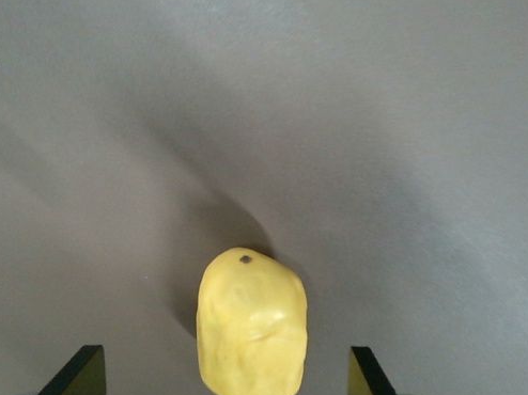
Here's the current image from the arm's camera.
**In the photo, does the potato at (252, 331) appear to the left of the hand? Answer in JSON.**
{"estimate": false}

